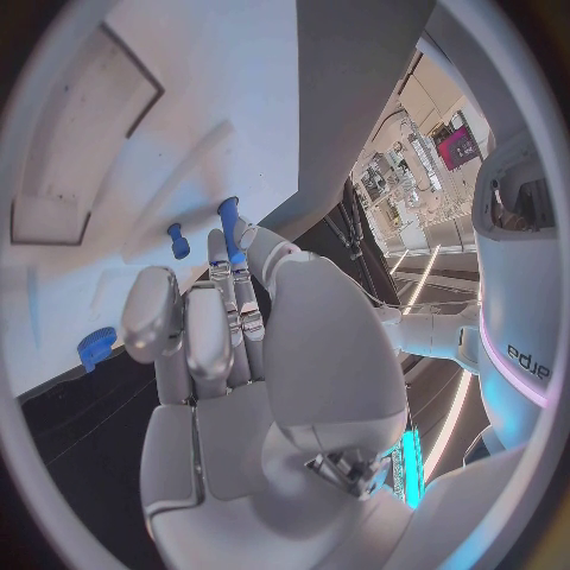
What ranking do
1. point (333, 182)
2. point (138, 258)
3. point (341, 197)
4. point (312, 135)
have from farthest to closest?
1. point (341, 197)
2. point (333, 182)
3. point (312, 135)
4. point (138, 258)

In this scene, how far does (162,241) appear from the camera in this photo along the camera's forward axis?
11.0 centimetres

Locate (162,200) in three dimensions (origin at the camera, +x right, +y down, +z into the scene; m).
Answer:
(-0.073, -0.042, 0.079)

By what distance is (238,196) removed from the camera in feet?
0.461

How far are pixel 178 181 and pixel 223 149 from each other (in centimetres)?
3.2

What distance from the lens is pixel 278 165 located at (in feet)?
0.464

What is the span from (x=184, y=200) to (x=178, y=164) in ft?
0.091

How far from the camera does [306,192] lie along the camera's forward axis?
0.862 feet

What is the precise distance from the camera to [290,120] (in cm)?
9.7

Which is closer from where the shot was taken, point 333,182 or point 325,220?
point 333,182

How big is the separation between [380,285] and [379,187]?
268.0cm

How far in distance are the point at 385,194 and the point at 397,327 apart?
3.622m

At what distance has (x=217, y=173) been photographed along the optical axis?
9.9 cm

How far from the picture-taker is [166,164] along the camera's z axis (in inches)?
2.51

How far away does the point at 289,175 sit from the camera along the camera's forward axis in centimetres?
17.2

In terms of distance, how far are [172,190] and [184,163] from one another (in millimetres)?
17

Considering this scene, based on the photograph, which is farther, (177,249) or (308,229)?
(308,229)

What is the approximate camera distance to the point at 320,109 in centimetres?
10.3

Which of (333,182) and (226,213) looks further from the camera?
(333,182)

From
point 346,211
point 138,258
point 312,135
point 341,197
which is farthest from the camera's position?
point 346,211

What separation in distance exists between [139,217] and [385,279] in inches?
68.88

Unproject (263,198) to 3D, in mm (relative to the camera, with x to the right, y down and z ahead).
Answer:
(-19, -81, 180)

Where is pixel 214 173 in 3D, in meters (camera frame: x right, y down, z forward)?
(-0.045, -0.062, 0.097)
